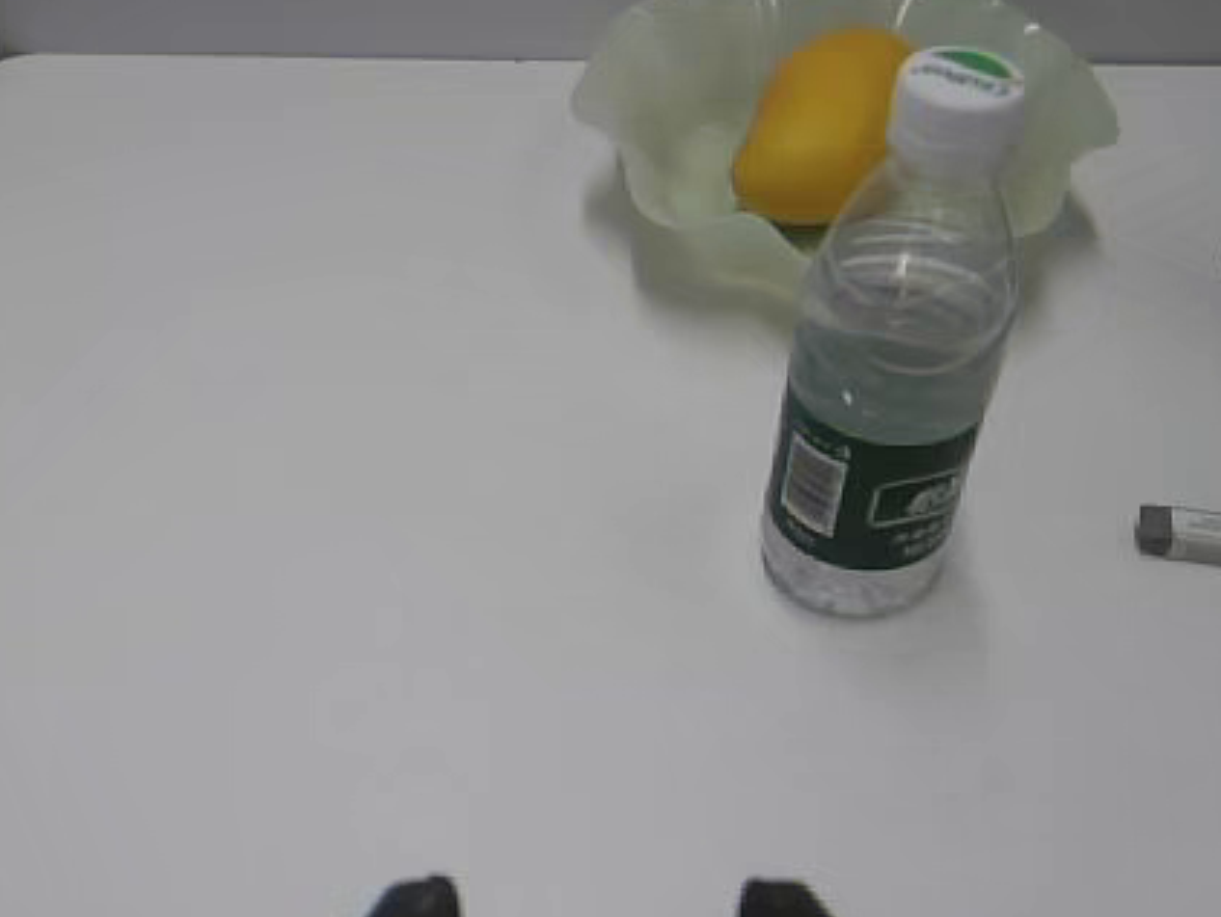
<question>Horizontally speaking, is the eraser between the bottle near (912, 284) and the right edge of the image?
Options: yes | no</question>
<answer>yes</answer>
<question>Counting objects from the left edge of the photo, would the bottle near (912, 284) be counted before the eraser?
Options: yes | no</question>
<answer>yes</answer>
